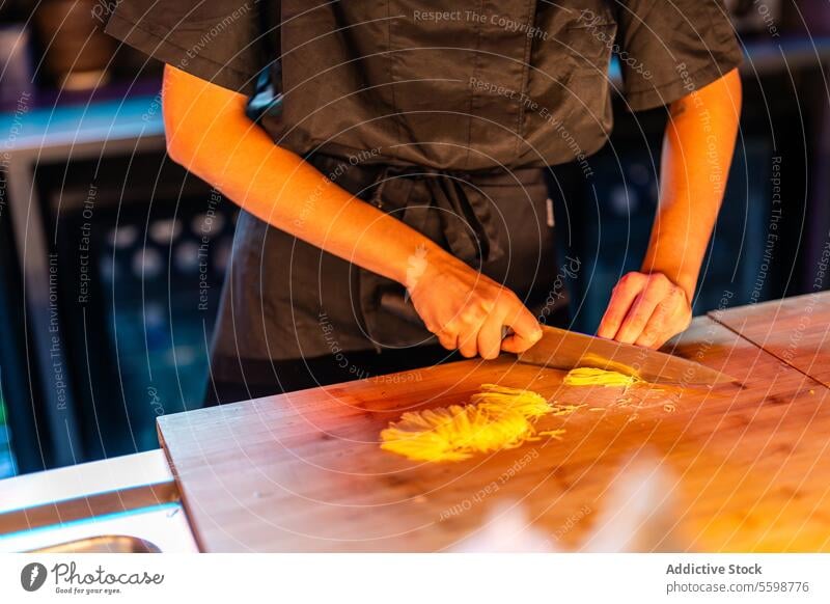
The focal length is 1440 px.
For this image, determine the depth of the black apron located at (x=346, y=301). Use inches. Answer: 58.4
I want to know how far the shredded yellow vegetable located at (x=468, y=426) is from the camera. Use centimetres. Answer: 127.3
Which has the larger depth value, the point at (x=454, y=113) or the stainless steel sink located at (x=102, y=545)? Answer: point at (x=454, y=113)
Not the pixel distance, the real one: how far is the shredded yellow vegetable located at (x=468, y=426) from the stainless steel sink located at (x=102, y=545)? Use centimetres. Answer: 32.9
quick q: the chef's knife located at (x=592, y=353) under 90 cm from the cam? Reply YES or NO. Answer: NO.
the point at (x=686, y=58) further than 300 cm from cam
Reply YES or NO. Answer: NO.
